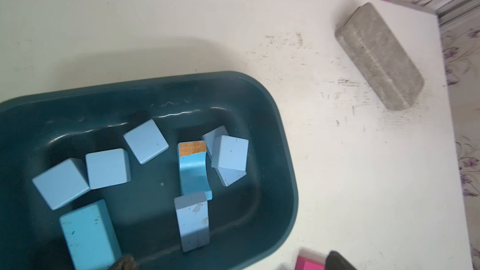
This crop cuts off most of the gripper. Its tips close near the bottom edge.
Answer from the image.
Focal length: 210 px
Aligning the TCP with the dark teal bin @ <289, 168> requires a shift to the right.
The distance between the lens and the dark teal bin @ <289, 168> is 20.8 cm.
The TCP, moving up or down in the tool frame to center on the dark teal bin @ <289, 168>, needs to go 2.5 cm down.
